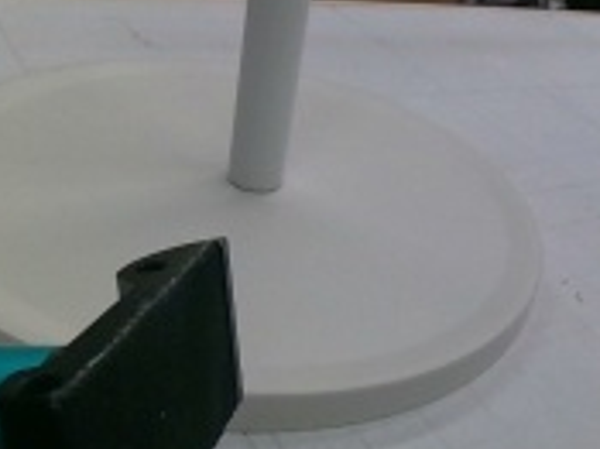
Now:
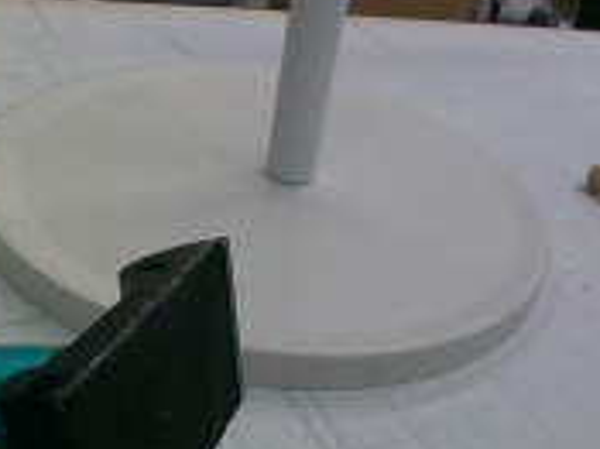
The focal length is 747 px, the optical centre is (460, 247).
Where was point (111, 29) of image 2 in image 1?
[67, 19]
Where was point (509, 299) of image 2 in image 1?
[497, 318]
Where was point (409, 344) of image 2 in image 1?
[385, 376]
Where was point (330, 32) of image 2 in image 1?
[295, 17]
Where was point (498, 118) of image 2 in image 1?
[486, 108]
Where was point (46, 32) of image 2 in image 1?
out of view
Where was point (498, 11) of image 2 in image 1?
out of view
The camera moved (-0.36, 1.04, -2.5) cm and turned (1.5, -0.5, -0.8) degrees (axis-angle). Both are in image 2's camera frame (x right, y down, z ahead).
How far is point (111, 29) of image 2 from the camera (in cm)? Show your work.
Match in image 1: (67, 19)
Lens distortion: small
With the camera's turn undone = (67, 19) rotated by (-1.5, 0.5, 0.8) degrees = (81, 36)
Parallax in x = 81 - 111 = -30 px
Pixels from centre = 81 - 460 = -379 px
Depth = (focal length × move right - pixels from centre × move ahead) / parallax = (747 × (-0.36) - (-379) × (-2.5)) / (-30) = (-268.92 - 947.5) / (-30) = -1216.42 / (-30) = 40.5 cm
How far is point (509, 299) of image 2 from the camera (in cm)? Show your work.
Match in image 1: (497, 318)
Lens distortion: small
With the camera's turn undone = (497, 318) rotated by (-1.5, 0.5, 0.8) degrees = (503, 338)
Parallax in y = 338 - 299 = 39 px
Pixels from centre = 338 - 247 = 91 px
Depth = (focal length × move down - pixels from centre × move ahead) / parallax = (747 × 1.04 - 91 × (-2.5)) / 39 = (776.88 - (-227.5)) / 39 = 1004.38 / 39 = 25.8 cm
